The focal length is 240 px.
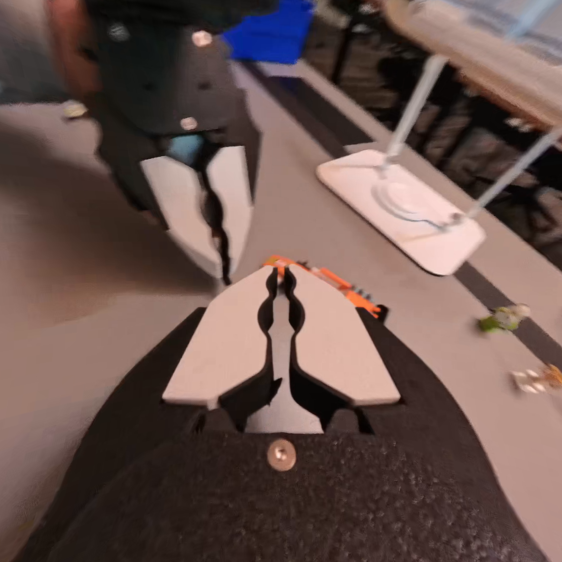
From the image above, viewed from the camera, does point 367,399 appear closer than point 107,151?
Yes

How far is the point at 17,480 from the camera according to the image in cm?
12.8

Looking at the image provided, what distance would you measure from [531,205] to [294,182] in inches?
86.94

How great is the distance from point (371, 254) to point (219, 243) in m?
0.18

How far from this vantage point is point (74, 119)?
29.6cm

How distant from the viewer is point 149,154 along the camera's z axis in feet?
0.46

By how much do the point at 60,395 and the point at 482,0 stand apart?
44.9cm

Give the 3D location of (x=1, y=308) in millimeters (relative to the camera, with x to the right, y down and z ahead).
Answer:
(-194, 19, 170)

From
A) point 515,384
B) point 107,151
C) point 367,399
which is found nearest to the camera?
point 367,399

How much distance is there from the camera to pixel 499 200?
173.8 cm

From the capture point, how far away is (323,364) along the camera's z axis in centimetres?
7.2

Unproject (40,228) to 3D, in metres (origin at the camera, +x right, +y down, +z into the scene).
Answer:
(-0.205, -0.045, 0.209)

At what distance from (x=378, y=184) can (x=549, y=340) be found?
275 mm

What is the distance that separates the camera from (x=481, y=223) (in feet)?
1.24

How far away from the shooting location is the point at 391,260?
0.29 meters

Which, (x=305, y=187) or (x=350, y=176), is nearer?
(x=305, y=187)

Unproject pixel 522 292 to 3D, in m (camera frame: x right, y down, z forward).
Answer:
(0.309, 0.014, 0.309)

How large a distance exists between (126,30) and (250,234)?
164mm

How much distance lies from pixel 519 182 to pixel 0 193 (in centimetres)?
339.1

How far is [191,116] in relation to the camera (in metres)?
0.14

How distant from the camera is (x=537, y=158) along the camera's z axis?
1.29 m

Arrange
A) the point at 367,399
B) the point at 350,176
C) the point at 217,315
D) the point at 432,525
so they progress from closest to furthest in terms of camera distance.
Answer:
the point at 432,525 → the point at 367,399 → the point at 217,315 → the point at 350,176

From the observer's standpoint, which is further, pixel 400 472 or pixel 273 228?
pixel 273 228
